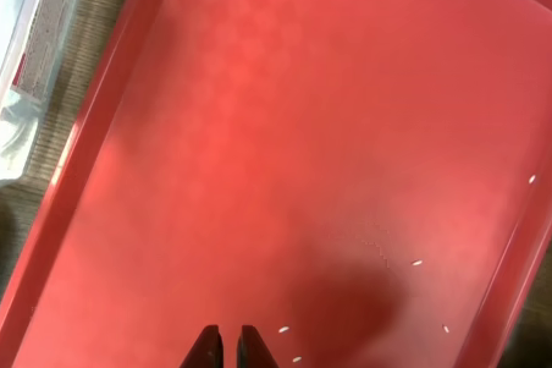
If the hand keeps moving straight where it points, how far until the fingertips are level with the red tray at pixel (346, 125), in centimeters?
17.0 centimeters forward.
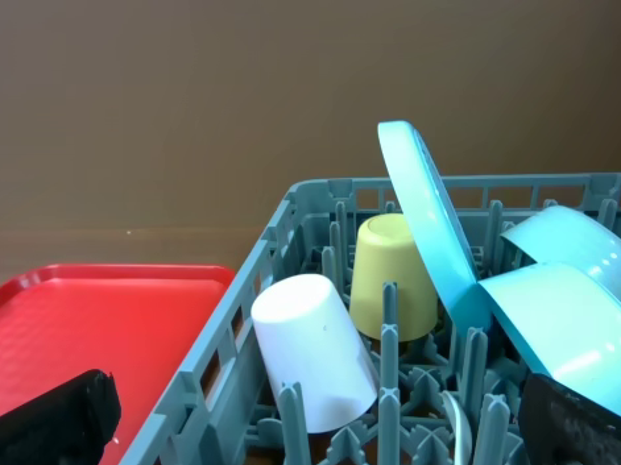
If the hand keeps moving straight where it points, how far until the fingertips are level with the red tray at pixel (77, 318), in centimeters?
30.4 centimeters forward.
